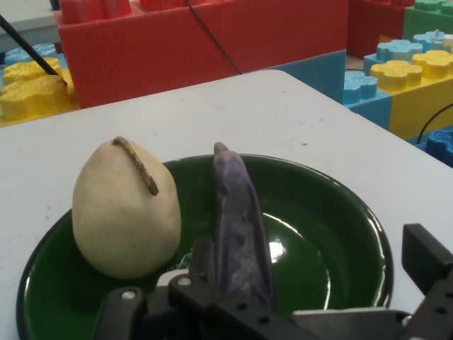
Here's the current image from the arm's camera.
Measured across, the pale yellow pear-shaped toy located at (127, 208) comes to 65 mm.
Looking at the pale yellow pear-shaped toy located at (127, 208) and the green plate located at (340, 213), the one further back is the green plate.
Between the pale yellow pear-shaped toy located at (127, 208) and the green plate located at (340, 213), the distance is 144 mm.
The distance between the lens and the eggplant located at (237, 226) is 269 mm.
